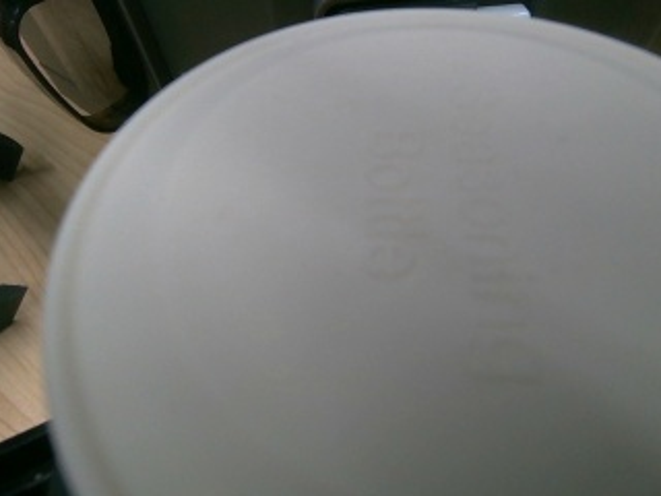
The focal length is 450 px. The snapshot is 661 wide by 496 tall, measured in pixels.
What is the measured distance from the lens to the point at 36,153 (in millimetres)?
235

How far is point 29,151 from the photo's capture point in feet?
0.775

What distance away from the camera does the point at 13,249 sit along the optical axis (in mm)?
197

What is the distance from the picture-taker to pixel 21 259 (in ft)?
0.635

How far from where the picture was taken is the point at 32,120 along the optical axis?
25.3cm

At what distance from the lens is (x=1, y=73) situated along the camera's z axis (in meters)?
0.283

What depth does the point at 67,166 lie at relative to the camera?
22.8 centimetres

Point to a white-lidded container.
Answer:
(434,269)

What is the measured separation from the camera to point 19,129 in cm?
24.9
